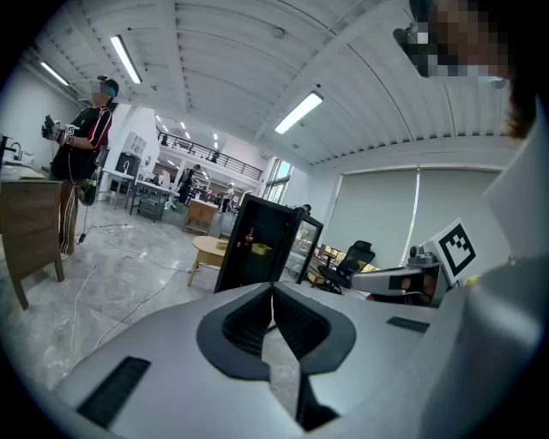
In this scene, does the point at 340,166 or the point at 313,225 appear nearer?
the point at 313,225

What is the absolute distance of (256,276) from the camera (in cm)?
92.7

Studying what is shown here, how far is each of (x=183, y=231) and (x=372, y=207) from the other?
3912 millimetres

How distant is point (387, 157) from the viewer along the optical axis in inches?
69.90

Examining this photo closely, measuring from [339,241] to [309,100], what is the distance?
2577 mm

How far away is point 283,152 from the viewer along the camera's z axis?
3319mm

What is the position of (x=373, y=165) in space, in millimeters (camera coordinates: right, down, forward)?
(1913, -1036, 2032)

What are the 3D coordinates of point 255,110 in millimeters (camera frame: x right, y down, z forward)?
(-370, -2152, 2086)

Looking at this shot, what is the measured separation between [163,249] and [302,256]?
6.280 ft

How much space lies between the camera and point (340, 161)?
2.809 metres

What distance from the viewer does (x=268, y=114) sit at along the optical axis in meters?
2.114

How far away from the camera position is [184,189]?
3.309 m

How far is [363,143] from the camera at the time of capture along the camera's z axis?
6.689 ft

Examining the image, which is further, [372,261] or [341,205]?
[341,205]

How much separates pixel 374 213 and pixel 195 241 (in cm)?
282.9

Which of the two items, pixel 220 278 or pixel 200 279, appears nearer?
pixel 220 278

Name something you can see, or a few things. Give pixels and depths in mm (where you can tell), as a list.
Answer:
- person (82, 153)
- bottle (250, 237): 910 mm
- container (262, 250): 907 mm

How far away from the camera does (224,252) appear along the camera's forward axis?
1.250m
